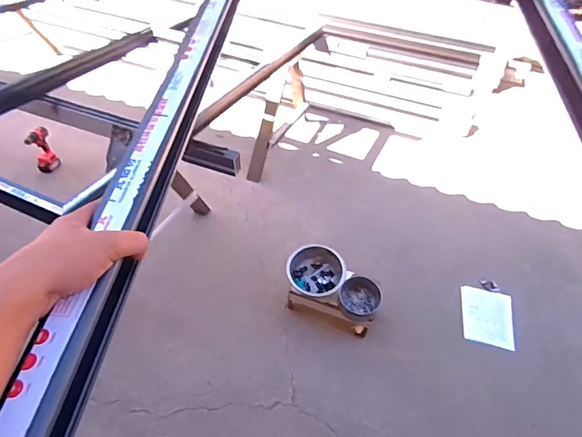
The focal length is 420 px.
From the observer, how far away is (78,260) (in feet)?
1.14

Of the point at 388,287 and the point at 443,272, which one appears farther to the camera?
the point at 443,272

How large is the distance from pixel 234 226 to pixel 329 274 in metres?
0.85

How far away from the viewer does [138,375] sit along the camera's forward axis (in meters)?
1.71

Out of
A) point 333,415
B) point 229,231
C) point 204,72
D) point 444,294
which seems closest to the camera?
point 204,72

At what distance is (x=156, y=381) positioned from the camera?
1697mm

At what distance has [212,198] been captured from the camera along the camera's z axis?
101.95 inches

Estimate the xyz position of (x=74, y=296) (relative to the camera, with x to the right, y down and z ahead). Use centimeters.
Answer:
(-18.4, 6.6, 35.5)

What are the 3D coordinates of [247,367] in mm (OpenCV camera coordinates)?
(-178, 619, 1730)

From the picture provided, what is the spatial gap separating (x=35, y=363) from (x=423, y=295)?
1.94 m

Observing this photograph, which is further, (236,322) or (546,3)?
(236,322)

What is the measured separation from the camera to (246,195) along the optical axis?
8.798 ft

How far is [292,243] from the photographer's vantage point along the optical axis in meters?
2.43

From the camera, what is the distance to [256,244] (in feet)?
7.91

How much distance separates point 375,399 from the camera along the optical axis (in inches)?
66.11

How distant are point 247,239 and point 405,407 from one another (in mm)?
1220

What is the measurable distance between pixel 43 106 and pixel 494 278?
227.8cm

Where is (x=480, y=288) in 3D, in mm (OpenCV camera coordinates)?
(1034, 381, 2275)

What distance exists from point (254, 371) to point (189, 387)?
264 mm

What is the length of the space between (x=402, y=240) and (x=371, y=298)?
29.42 inches

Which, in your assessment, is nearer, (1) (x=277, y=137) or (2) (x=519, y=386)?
(2) (x=519, y=386)

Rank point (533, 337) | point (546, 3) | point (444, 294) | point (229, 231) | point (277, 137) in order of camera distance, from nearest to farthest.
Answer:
point (546, 3) → point (533, 337) → point (444, 294) → point (229, 231) → point (277, 137)

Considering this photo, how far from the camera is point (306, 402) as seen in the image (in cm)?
165.9
